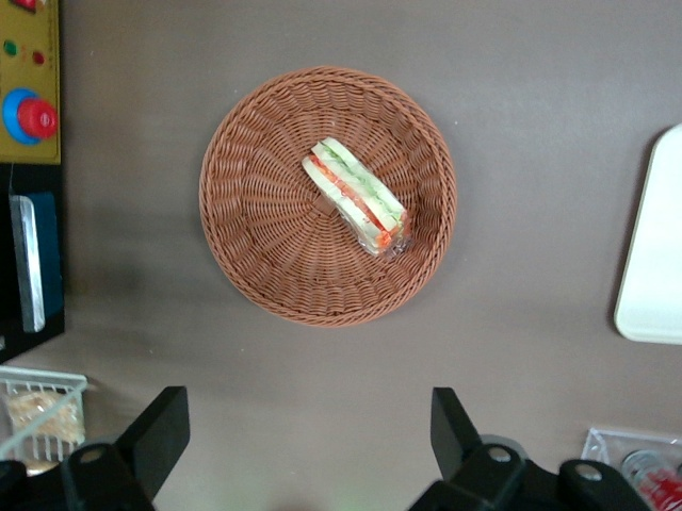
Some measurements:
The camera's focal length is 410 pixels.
Input: Seen from the camera, which is farther off, the spot at pixel (110,278) or the spot at pixel (204,209)?
Output: The spot at pixel (110,278).
Input: Could you estimate how far the spot at pixel (262,389) is from the camera, in inches? Roughly is fine.
Output: ~23 in.
Input: I want to know how far the spot at pixel (635,56) is from the camera. Give it in inches. Roughly is fine.
Output: ~18 in.
Input: For this image, determine the depth of the spot at pixel (607,287). Give it in inches. Roughly is fine.
Output: ~21 in.
